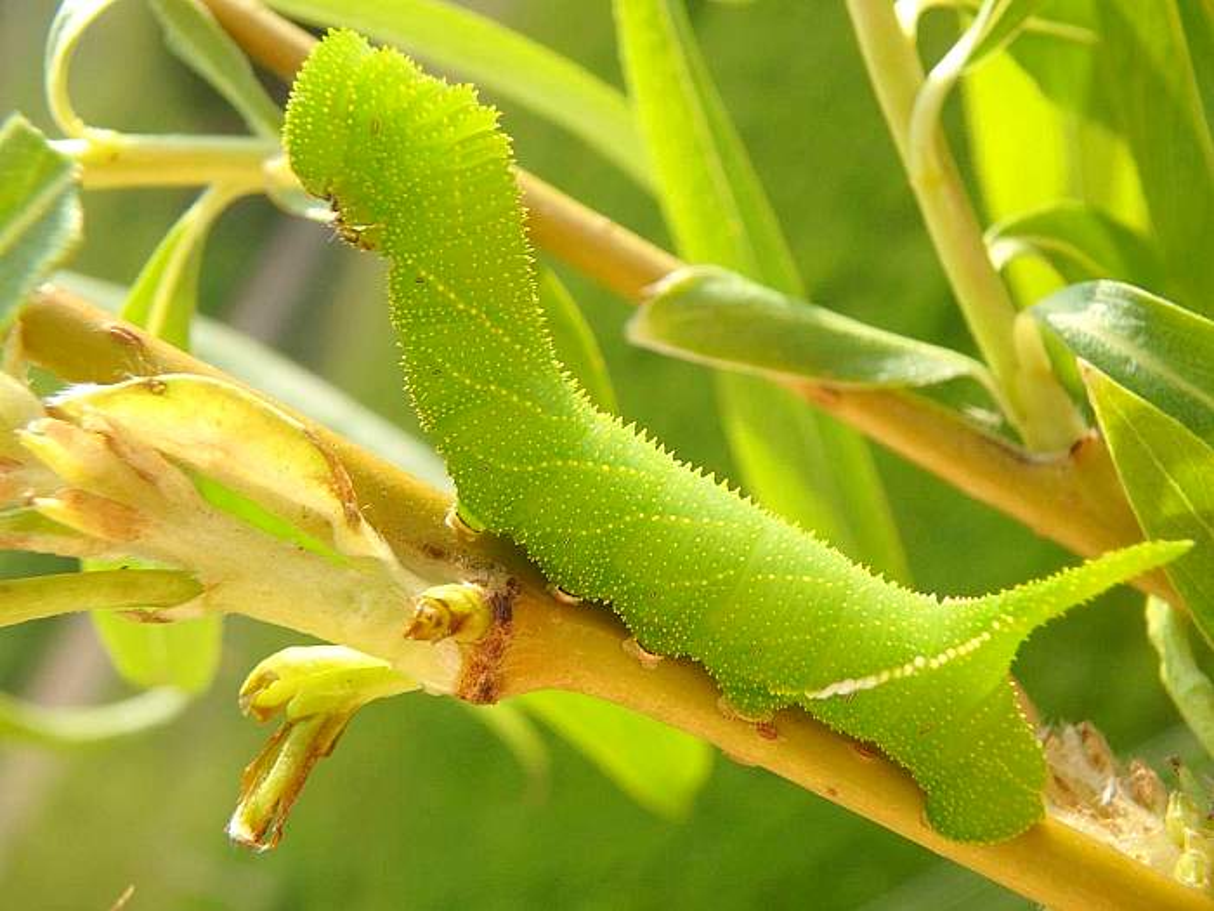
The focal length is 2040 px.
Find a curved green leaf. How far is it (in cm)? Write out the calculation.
Location: (784, 335)
Endpoints: (642, 304), (989, 377)
Apparent size = √((989 - 642)² + (377 - 304)²) = 355 px
Physical size ≈ 2.1 cm
Depth = focal length × physical size / apparent size = 2040 × 2.1 / 355 = 12.1 cm
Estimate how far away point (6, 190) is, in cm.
9.5
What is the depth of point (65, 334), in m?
0.091
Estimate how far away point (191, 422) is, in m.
0.086
